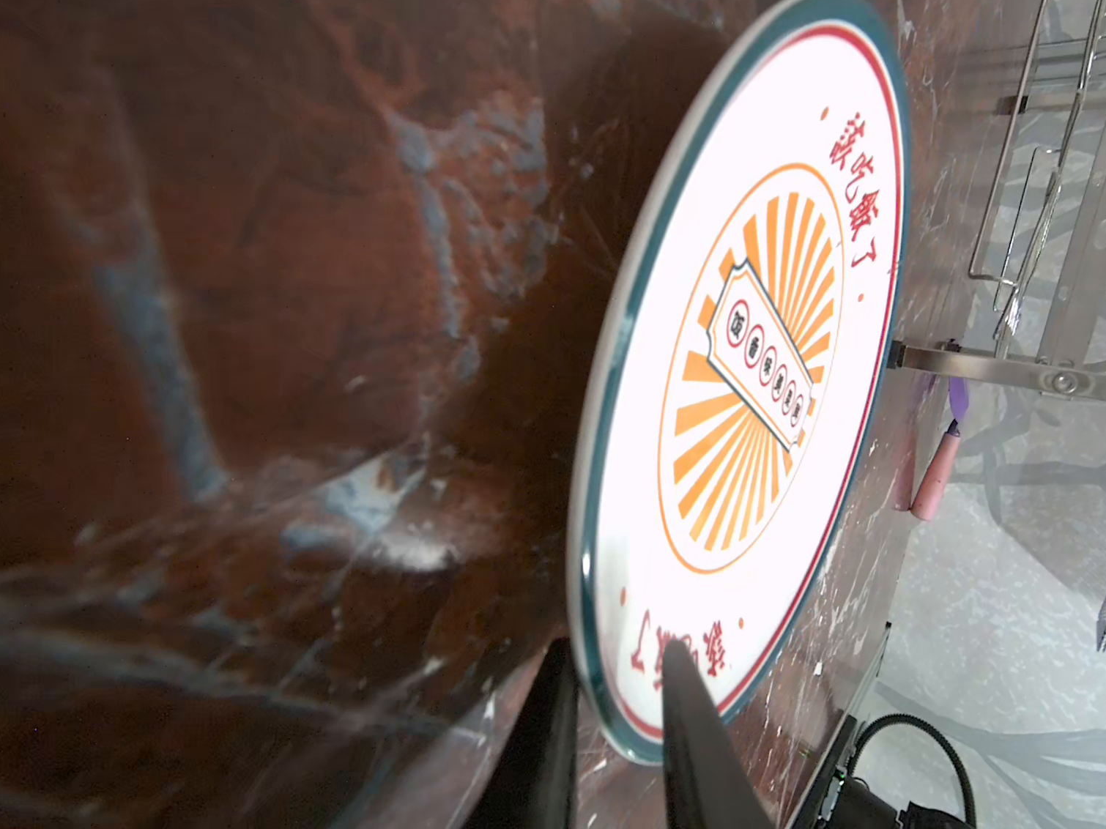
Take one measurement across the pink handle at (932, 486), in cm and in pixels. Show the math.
Real size: about 10.5 cm
Edge pixels: (919, 519), (956, 431)
Size in the image = sqrt((956 - 919)^2 + (519 - 431)^2) = 95 px
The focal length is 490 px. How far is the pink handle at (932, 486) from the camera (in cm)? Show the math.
Distance from the camera = focal length * real size / size in the image = 490 * 10.5 / 95 = 54.2 cm
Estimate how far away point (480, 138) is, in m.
0.067
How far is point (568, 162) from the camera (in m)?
0.079
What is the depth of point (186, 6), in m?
0.043
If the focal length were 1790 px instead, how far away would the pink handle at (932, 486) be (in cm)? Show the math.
Distance from the camera = focal length * real size / size in the image = 1790 * 10.5 / 95 = 197.8 cm
